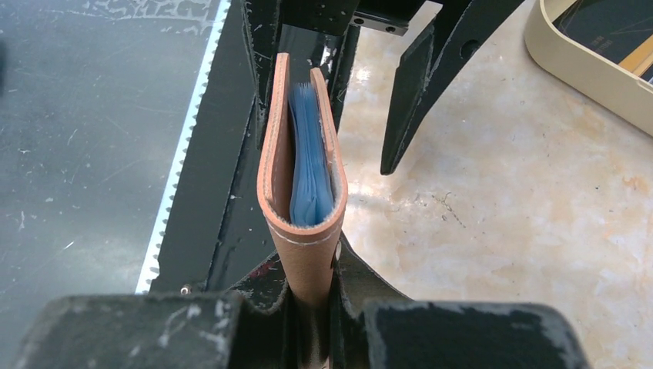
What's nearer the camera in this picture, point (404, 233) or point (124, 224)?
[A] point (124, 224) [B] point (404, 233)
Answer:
B
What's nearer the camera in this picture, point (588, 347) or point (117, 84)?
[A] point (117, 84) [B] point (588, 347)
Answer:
B
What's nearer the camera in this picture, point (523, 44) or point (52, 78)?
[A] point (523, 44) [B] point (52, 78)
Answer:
A
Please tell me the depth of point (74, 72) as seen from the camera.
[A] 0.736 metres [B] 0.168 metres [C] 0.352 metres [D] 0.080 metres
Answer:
C
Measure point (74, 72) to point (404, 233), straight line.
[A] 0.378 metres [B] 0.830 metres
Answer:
A
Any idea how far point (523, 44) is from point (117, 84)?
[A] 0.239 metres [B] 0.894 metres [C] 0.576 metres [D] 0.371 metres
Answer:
D
